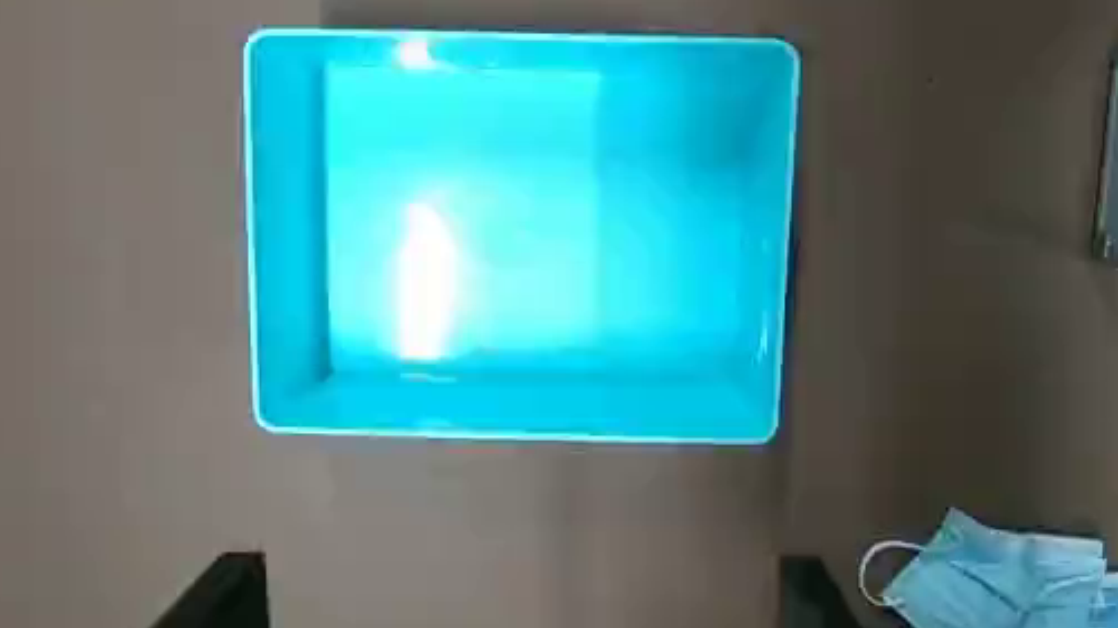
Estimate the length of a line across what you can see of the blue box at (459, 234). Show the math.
True size ~ 32.4 cm
Opposite edges: (248, 230), (789, 241)
Size in pixels = sqrt((789 - 248)**2 + (241 - 230)**2) = 541 px
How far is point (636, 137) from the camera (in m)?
0.602
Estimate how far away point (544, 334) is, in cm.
62.2
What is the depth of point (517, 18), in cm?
59.2
